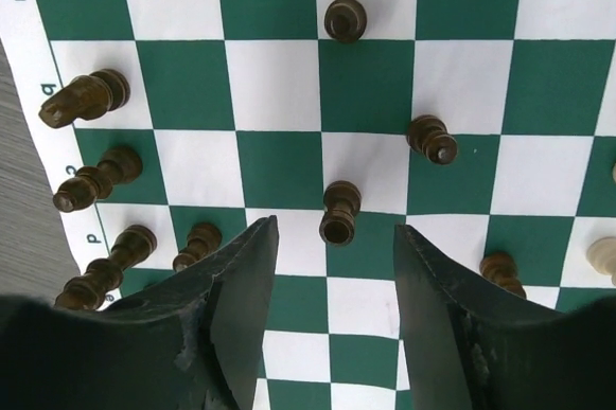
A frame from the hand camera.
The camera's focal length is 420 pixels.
<question>Would turning the camera to the left make the dark brown pawn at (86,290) drift toward the edge of the frame?</question>
<answer>No</answer>
<question>Nudging the dark brown pawn sideways with fingers on its right side in the camera's view: toward the gripper or away from the gripper?</question>
<answer>Away from the gripper</answer>
<question>The green-and-white checkered board at (516,34) would fall on which page of a book spread, right or left, if the image is printed as-is?</question>
<answer>Right</answer>
